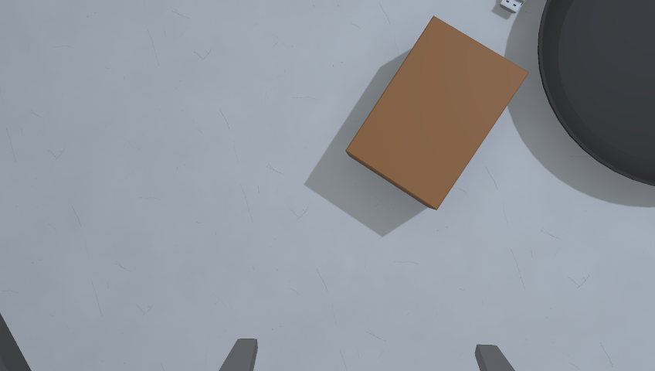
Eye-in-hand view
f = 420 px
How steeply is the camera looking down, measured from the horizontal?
84°.
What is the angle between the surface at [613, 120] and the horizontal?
0°.
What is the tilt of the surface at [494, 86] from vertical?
90°.
